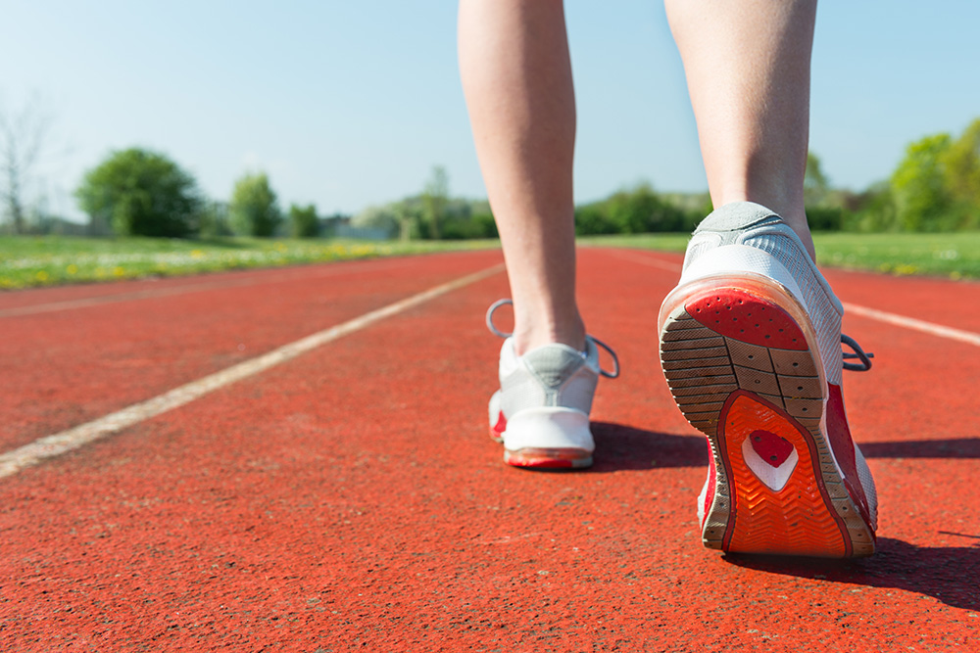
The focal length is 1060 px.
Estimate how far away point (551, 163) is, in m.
0.790
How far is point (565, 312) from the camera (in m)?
0.803
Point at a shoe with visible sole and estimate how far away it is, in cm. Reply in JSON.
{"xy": [766, 391], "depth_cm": 54.4}
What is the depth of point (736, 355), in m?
0.541
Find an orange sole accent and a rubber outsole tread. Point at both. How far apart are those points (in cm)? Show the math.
Orange sole accent: pixel (785, 505), depth ≈ 56.6 cm
Rubber outsole tread: pixel (786, 412), depth ≈ 54.6 cm
Offset across the image ≈ 5.1 cm
Depth offset = 56.6 − 54.6 = 2.0 cm
Straight-line distance = √(offset across the image² + depth offset²) = √(5.1² + 2.0²) = 5.5 cm
